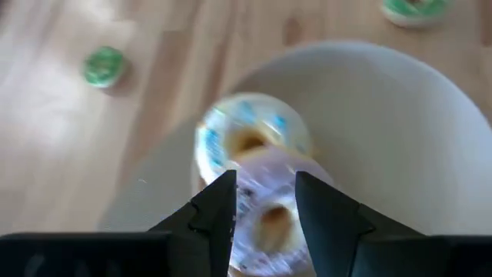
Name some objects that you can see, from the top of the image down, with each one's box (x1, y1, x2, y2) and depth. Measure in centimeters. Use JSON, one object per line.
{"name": "white plate", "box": [102, 42, 492, 234], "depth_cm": 19.0}
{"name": "green and white cupcake", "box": [83, 46, 127, 88], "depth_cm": 26.8}
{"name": "white frosted donut", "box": [195, 93, 312, 185], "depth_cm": 17.5}
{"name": "white frosted donut", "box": [230, 147, 333, 276], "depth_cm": 14.5}

